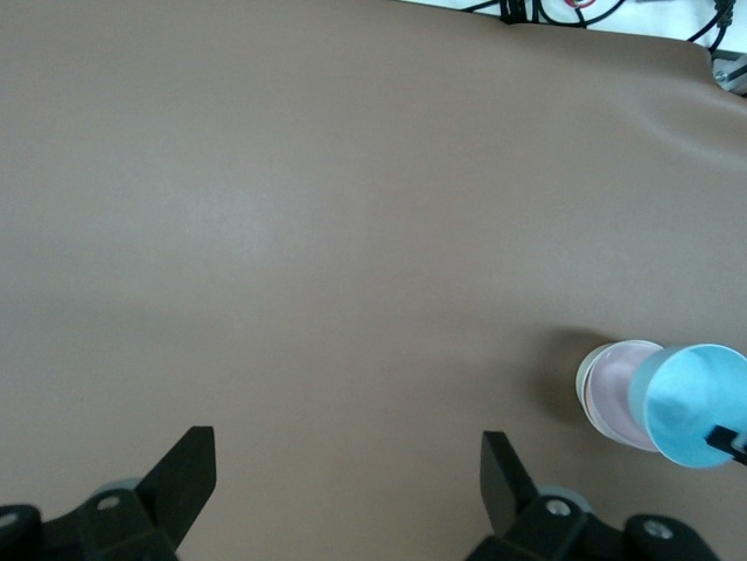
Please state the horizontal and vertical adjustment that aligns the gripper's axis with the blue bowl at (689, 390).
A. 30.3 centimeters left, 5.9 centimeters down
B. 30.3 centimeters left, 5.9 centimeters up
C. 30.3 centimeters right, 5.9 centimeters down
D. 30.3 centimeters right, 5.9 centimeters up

C. 30.3 centimeters right, 5.9 centimeters down

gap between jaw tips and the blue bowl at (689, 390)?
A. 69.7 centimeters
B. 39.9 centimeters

B. 39.9 centimeters

